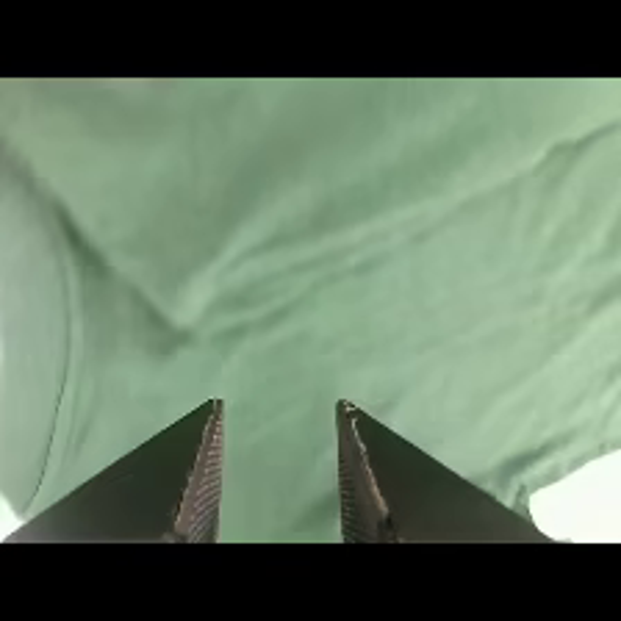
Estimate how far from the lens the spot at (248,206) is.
about 23.6 centimeters

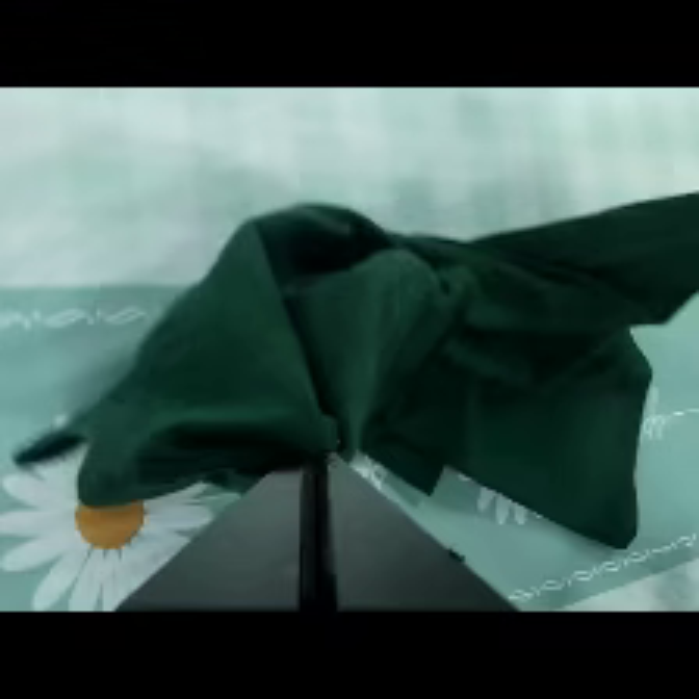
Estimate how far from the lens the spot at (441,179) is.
about 57.8 centimeters

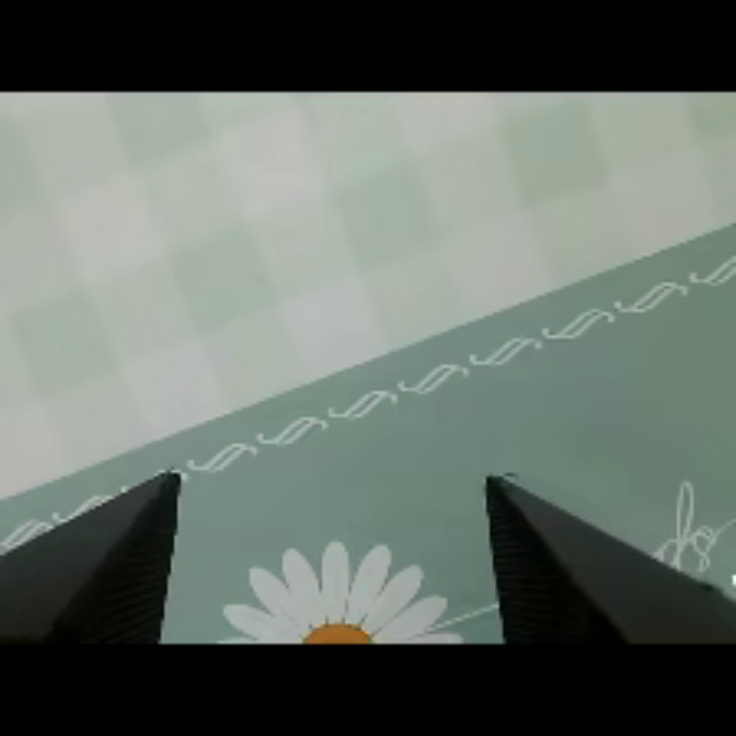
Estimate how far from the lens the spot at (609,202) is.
about 34.9 centimeters

